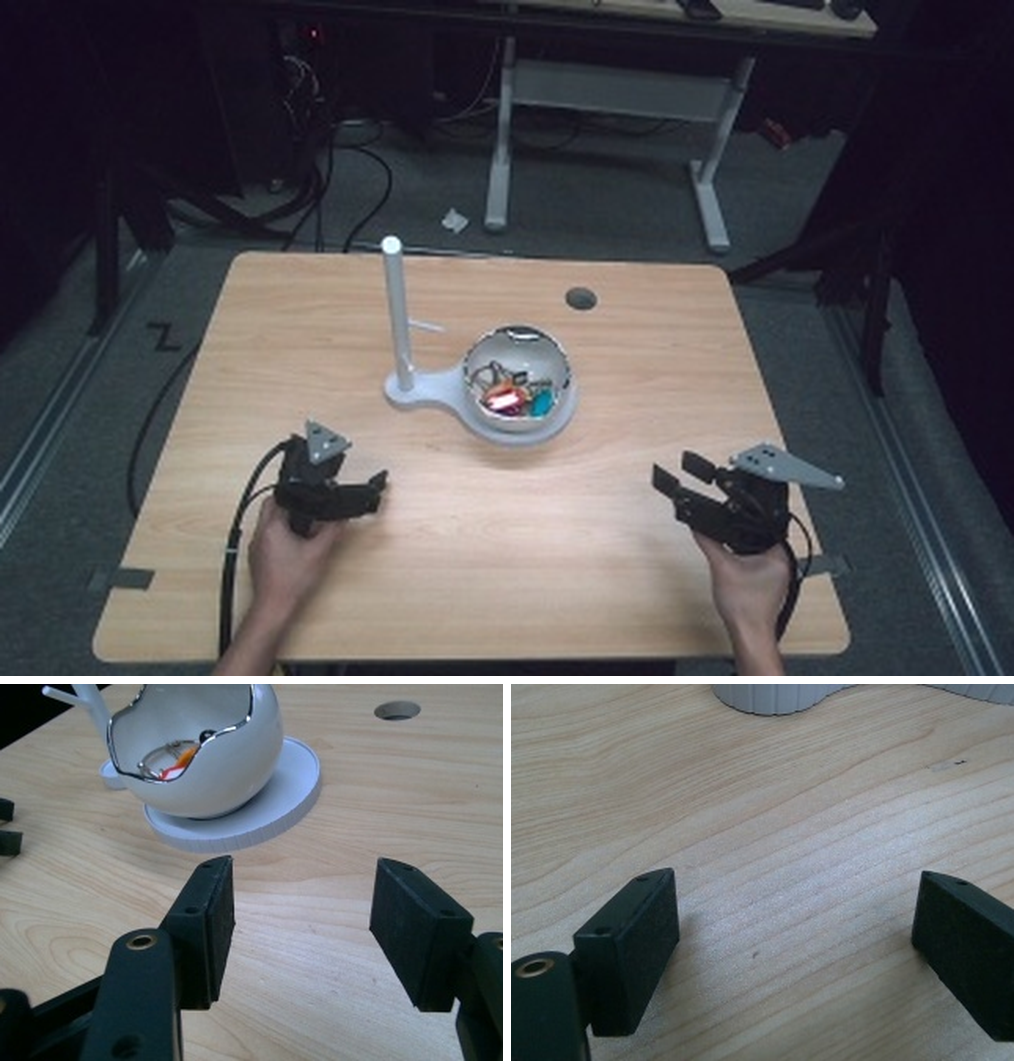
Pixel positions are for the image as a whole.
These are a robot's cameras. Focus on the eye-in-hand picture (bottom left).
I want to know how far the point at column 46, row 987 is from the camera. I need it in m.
0.230 metres from the camera.
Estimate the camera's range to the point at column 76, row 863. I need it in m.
The point at column 76, row 863 sits about 0.310 metres away.
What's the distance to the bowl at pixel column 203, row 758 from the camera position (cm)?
Somewhere near 21.9 centimetres.
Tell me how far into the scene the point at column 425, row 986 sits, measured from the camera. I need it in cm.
The point at column 425, row 986 sits about 7.5 centimetres away.
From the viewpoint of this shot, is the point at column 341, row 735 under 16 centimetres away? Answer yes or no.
No
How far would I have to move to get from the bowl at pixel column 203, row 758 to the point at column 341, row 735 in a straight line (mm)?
About 204 millimetres, straight-line.
